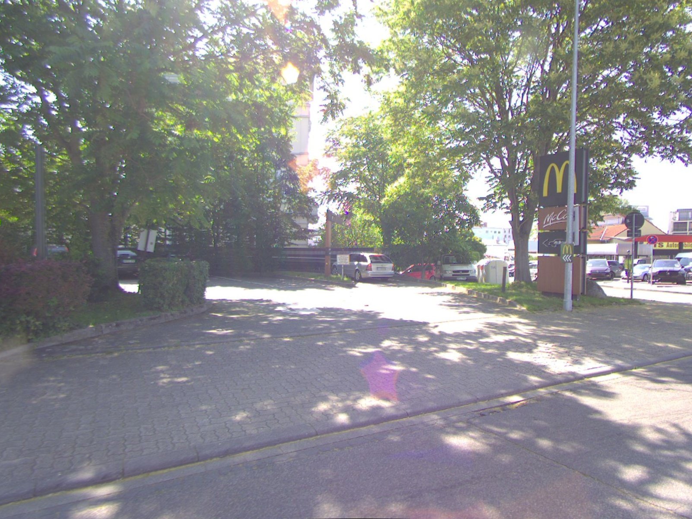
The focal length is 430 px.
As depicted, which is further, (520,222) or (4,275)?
(520,222)

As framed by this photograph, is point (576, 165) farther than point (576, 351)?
Yes

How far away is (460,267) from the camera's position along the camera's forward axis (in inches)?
865

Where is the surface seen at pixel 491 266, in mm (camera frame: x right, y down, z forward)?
(8198, 358, 23595)

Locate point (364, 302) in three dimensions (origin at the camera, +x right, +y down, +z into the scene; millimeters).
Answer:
(521, 1166, 11832)

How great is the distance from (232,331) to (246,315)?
2022mm

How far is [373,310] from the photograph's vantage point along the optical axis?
1038cm

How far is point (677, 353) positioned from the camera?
23.4ft

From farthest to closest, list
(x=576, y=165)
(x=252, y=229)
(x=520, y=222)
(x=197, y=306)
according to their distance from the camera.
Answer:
(x=252, y=229), (x=520, y=222), (x=576, y=165), (x=197, y=306)

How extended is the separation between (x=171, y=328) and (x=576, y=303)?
1071cm

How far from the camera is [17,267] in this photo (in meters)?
5.79

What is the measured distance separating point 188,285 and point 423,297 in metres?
7.03

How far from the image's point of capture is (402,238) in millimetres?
22265

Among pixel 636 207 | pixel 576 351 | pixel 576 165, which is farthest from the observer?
pixel 636 207

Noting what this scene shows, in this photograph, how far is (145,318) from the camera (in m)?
8.06

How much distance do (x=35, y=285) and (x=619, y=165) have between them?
1783 cm

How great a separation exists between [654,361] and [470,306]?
477 centimetres

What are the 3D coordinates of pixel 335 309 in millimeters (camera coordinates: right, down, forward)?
(-254, 1196, 10619)

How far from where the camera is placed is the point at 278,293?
14.6m

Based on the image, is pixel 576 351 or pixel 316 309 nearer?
pixel 576 351

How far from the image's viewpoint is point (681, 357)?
679cm

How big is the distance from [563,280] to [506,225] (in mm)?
4932

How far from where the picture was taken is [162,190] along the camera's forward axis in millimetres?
10421
